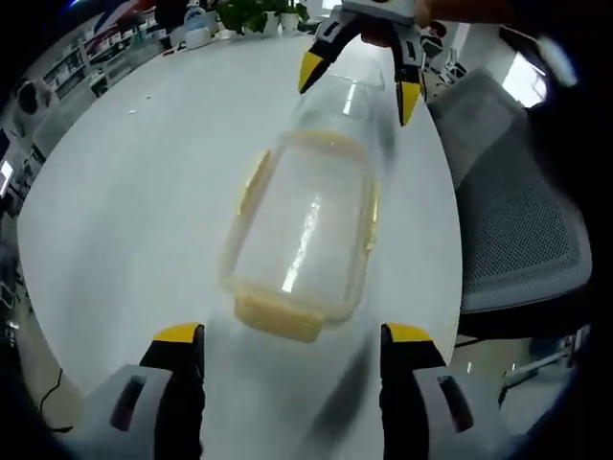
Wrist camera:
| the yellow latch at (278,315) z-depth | 14 cm. |
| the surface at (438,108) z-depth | 31 cm. |
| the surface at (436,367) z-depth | 6 cm. |
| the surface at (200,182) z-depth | 19 cm. |
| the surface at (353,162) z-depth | 21 cm. |
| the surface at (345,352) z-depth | 13 cm. |
